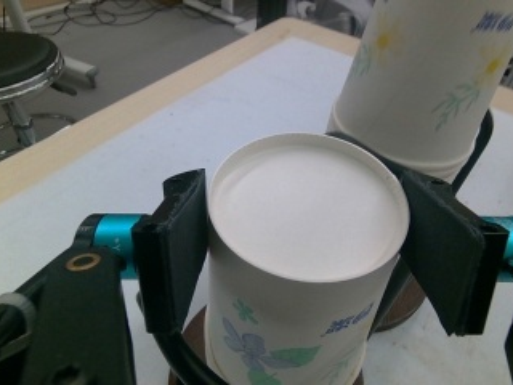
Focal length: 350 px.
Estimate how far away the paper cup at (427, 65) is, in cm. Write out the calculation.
True span ≈ 5.7 cm
Edges: (362, 37), (492, 93)
Apparent span = √((492 - 362)² + (93 - 37)²) = 142 px
Distance from the camera = focal length × true span / apparent span = 350 × 5.7 / 142 = 14.0 cm
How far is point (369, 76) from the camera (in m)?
0.15
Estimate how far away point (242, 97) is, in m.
0.41
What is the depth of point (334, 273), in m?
0.08
